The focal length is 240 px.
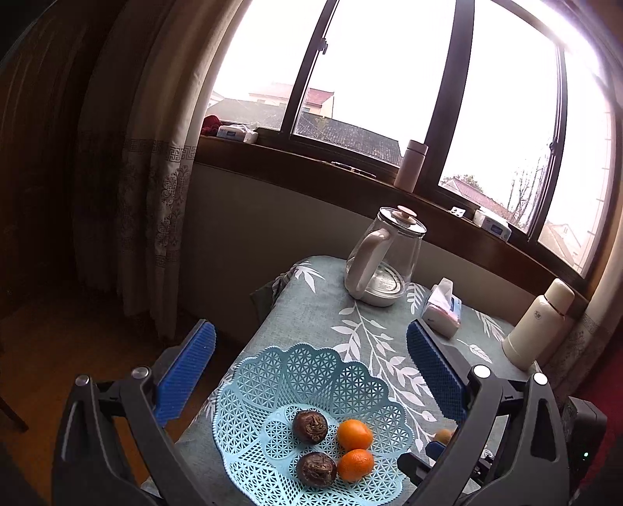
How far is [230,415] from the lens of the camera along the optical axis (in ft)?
0.600

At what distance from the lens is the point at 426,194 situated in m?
0.760

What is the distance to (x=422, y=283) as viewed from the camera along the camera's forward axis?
728 millimetres

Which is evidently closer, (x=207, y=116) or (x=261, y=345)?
(x=261, y=345)

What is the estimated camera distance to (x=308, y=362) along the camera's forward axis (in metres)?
0.275

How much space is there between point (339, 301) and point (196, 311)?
0.890 m

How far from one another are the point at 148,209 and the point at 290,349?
82.3cm

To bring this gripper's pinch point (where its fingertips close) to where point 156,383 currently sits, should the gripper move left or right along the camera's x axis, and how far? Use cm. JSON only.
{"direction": "left", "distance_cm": 5.3}

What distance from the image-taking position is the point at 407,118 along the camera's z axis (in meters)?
0.705

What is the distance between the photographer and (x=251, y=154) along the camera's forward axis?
73.8 cm

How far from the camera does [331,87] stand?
2.401ft

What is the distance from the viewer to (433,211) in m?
0.651

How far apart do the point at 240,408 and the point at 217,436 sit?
6.0 cm

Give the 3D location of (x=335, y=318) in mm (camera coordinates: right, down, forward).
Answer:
(47, 113, 415)

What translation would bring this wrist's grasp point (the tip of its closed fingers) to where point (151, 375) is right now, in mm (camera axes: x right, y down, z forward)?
(-55, 8, -67)

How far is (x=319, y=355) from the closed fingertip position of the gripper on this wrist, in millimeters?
175

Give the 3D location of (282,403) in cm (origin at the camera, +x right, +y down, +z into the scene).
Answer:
(-3.2, 17.6, 24.3)

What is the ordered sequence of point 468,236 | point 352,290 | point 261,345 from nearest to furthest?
point 261,345 → point 352,290 → point 468,236

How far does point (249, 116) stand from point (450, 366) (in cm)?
98.8

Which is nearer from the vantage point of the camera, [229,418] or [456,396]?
[456,396]

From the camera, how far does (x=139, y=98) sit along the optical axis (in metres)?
0.571

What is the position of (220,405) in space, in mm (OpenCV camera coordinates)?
(-78, 133, 171)

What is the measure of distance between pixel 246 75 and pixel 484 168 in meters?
1.005

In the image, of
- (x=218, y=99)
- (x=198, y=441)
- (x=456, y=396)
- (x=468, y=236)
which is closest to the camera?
(x=456, y=396)

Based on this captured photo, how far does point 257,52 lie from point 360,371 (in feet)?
3.625

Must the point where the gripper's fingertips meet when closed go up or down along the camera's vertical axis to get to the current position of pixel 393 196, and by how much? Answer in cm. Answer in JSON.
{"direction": "up", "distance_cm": 20.9}

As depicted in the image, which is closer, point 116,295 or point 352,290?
point 352,290
